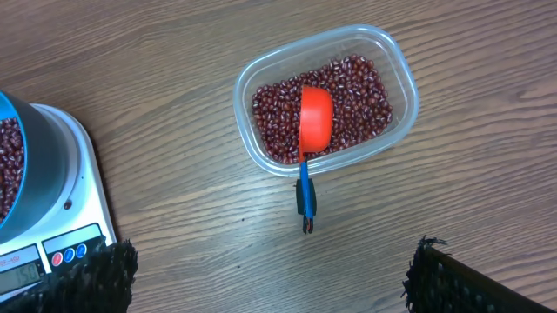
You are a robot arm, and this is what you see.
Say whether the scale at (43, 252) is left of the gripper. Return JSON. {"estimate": true}
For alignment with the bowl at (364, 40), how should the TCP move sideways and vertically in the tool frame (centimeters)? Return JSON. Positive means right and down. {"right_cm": 8.2, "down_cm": -5.9}
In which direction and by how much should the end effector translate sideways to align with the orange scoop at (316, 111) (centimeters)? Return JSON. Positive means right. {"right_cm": 3.4}
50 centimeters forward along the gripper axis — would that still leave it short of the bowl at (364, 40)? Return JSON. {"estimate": false}
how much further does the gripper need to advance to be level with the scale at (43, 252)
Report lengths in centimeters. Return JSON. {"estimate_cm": 16.1}
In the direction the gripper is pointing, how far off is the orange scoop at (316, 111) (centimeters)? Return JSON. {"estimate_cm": 17.2}
